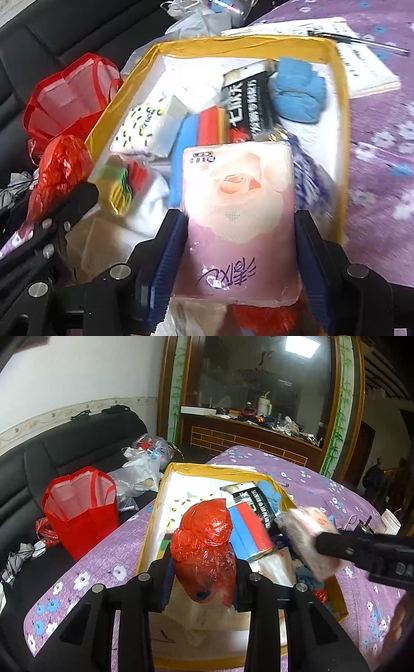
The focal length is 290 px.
* **camera distance the blue cloth located at x=297, y=93 minus the spot at pixel x=383, y=302 (centimeters):** 18.3
* **the pink tissue pack located at x=240, y=209 / the pen located at x=380, y=46 distance (centimeters):** 33.2
* **the blue cloth located at x=297, y=93 ↔ the spot at pixel x=59, y=150 distance (centimeters):** 20.0
* **distance between the spot at pixel x=353, y=150 and the spot at pixel x=391, y=169 (centimeters):** 4.0
* **the pink tissue pack located at x=240, y=209 camera distance (centimeters):** 12.2
